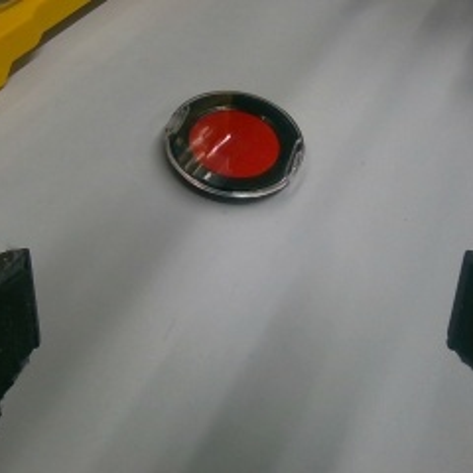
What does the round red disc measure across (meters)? About 0.04 meters across.
